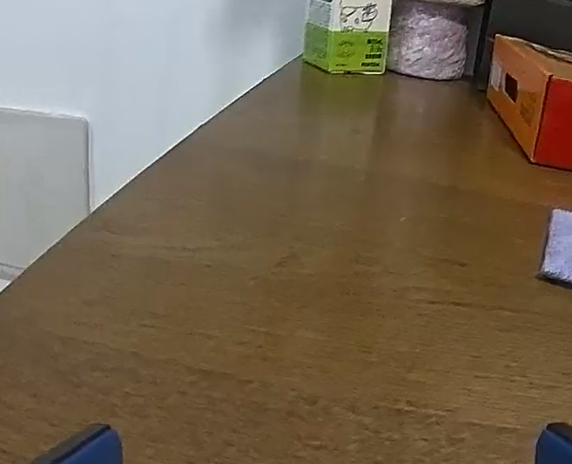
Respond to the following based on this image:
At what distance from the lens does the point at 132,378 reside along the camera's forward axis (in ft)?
0.711

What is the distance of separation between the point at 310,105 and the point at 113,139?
524 mm

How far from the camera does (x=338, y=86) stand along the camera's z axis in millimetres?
641

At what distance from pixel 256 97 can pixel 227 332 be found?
0.360 m

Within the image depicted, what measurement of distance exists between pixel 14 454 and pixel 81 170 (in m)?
0.893

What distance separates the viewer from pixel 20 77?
0.987 meters

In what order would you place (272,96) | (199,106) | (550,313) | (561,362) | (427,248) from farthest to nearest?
(199,106), (272,96), (427,248), (550,313), (561,362)

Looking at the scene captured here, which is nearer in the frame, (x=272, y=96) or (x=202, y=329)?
(x=202, y=329)

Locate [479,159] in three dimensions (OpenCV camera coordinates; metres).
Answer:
(0.143, -0.055, 0.466)

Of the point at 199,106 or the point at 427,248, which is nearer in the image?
the point at 427,248

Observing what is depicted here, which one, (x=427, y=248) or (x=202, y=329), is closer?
(x=202, y=329)

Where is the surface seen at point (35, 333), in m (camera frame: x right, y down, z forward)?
(-0.096, 0.038, 0.234)

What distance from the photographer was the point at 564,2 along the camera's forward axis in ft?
2.123

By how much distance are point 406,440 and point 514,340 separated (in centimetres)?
8.3

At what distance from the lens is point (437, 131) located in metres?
0.528

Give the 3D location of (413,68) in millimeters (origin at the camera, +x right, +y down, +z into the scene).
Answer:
(146, -190, 724)

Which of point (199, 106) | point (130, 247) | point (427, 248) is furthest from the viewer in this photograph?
point (199, 106)

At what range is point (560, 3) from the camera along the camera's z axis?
649mm

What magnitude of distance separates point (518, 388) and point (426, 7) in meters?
0.564

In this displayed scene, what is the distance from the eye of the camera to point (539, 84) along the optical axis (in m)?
0.463

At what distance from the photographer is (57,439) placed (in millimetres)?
186

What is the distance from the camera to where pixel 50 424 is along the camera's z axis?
7.54 inches

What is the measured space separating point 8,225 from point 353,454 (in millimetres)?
1053
